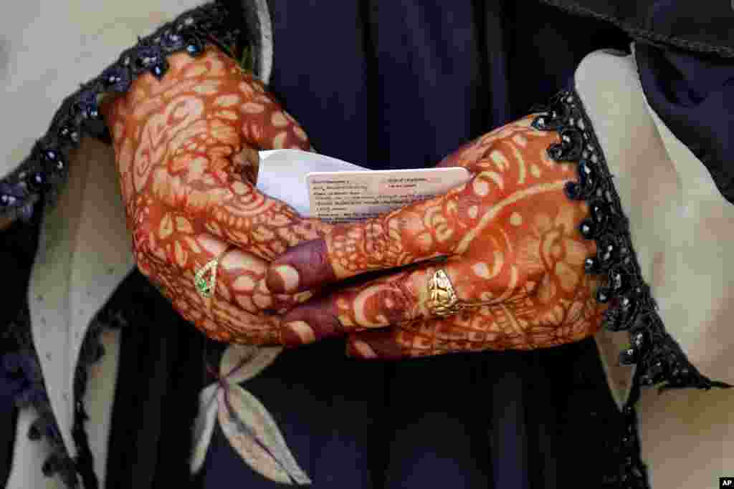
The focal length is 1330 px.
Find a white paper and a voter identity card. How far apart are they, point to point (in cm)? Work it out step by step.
White paper: pixel (294, 175), depth: about 68.7 cm
Voter identity card: pixel (375, 190), depth: about 66.8 cm
Difference across the image: about 4.3 cm
Depth difference = 68.7 - 66.8 = 1.9 cm
Straight-line distance = sqrt(difference across the image^2 + depth difference^2) = sqrt(4.3^2 + 1.9^2) = 4.7 cm
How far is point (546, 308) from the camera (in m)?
0.679
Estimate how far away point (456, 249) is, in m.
0.662
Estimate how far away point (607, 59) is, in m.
0.693
